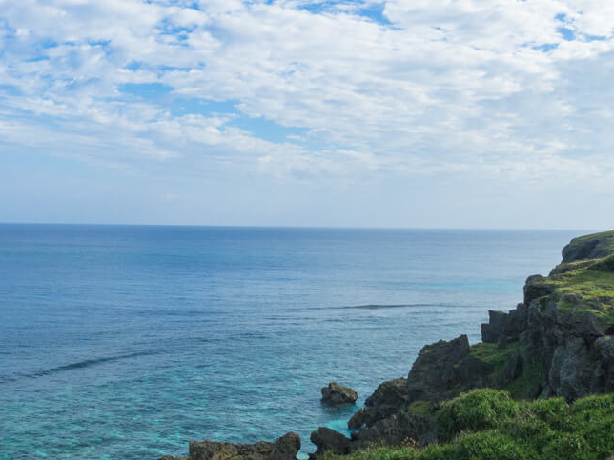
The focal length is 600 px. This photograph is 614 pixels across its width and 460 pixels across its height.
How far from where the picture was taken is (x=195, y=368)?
64577 millimetres

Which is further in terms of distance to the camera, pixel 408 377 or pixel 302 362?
pixel 302 362

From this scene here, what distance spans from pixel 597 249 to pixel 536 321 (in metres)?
38.4

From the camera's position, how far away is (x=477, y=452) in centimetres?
2023

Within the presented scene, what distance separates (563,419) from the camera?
2167 cm

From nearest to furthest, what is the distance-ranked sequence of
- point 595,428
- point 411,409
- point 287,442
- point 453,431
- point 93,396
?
point 595,428 → point 453,431 → point 287,442 → point 411,409 → point 93,396

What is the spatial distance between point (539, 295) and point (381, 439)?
2138 cm

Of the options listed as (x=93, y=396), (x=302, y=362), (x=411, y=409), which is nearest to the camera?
(x=411, y=409)

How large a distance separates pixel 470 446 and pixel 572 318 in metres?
16.8

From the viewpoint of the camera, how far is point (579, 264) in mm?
59300

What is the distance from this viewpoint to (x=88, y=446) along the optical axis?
43225mm

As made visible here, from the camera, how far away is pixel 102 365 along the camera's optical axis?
64813 mm

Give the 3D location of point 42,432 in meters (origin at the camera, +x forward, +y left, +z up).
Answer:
(45.58, 20.10, -15.55)

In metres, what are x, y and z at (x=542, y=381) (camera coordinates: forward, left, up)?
(37.60, -14.99, -9.72)

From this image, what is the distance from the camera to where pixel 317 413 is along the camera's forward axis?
172 ft

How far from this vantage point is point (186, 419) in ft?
161

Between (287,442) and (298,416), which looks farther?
(298,416)

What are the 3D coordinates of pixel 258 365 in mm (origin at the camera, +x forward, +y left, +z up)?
(67151, 5372, -15385)

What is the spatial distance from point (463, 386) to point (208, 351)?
3488cm

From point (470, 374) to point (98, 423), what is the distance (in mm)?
29998

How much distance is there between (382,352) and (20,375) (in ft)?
135

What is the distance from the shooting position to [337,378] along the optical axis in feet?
209

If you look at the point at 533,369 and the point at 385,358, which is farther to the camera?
the point at 385,358
